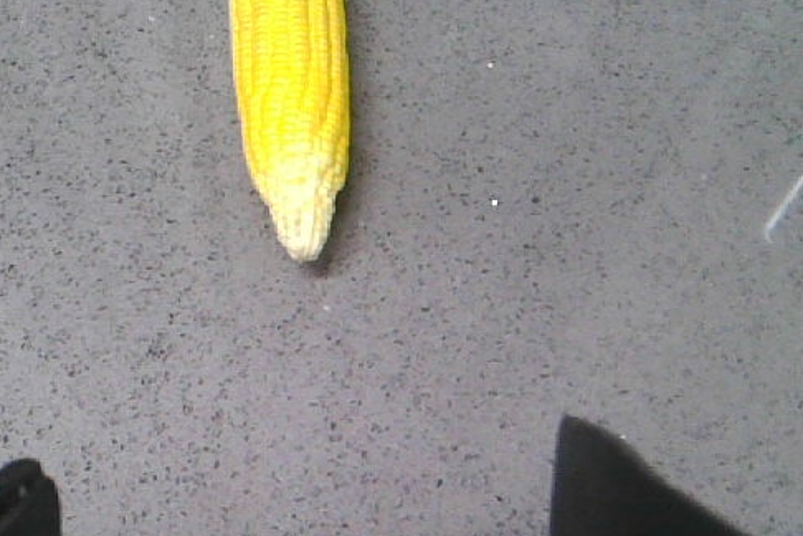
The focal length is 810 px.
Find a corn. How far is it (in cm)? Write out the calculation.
Location: (288, 5)
Endpoints: (236, 88), (348, 82)
Apparent size = sqrt((348 - 236)^2 + (88 - 82)^2) = 112 px
Real size ≈ 4.5 cm
Distance from the camera = focal length * real size / apparent size = 810 * 4.5 / 112 = 32.5 cm
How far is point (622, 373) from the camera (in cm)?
30.0
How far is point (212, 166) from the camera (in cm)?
35.3
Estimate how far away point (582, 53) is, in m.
0.389
